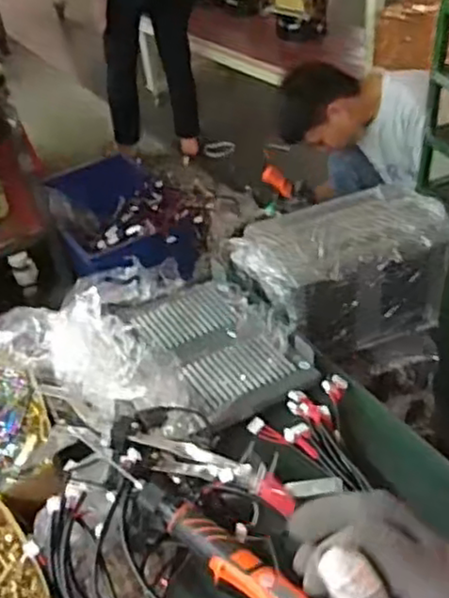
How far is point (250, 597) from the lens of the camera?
0.651 meters

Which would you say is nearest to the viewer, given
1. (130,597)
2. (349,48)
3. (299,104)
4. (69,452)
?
(130,597)

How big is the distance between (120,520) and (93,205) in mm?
1961

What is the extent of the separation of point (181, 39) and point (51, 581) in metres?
2.465

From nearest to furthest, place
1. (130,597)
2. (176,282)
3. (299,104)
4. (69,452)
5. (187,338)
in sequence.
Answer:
(130,597) < (69,452) < (187,338) < (176,282) < (299,104)

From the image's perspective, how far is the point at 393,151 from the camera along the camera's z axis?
1936mm

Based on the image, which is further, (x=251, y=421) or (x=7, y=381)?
(x=7, y=381)

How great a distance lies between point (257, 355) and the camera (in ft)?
3.088

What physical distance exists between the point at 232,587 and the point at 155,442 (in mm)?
216

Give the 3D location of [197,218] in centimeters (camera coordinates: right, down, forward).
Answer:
(-8.8, -25.9, 223.9)

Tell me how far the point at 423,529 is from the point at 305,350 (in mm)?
638

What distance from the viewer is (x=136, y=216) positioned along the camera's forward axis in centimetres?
232.6

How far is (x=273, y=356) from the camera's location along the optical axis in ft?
3.083

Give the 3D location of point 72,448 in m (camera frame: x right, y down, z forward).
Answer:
(-0.186, 0.185, 0.809)

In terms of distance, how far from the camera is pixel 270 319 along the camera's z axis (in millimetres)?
1011

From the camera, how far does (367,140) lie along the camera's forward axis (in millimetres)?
1959

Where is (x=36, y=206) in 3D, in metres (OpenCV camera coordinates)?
(-0.627, -0.302, 2.310)

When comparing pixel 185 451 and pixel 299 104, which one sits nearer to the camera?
pixel 185 451

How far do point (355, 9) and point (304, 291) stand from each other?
1.936 m

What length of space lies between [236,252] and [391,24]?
1.458 meters

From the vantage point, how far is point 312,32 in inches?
108.43

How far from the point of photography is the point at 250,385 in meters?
0.901

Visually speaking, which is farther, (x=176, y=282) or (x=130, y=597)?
(x=176, y=282)
